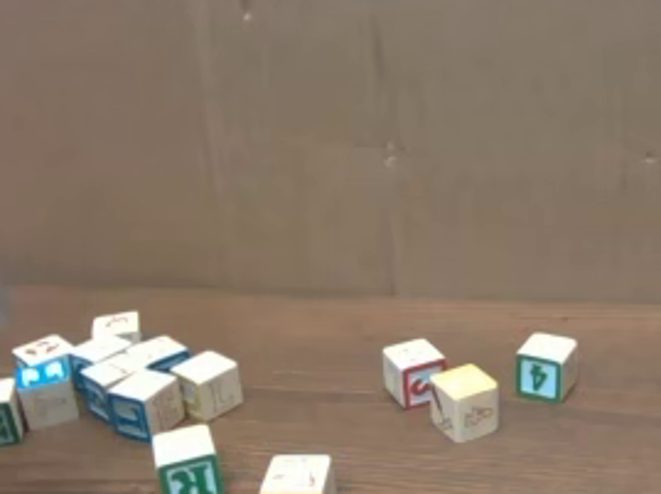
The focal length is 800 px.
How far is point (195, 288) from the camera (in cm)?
68.9
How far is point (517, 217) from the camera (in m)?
0.60
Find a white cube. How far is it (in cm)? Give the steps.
Position in the image: (210, 372)
Edge pixels: (201, 355), (220, 414)
Apparent size = √((220 − 201)² + (414 − 355)²) = 62 px
Real size ≈ 3.8 cm
Depth = focal length × real size / apparent size = 800 × 3.8 / 62 = 49.0 cm
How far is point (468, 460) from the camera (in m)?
0.44
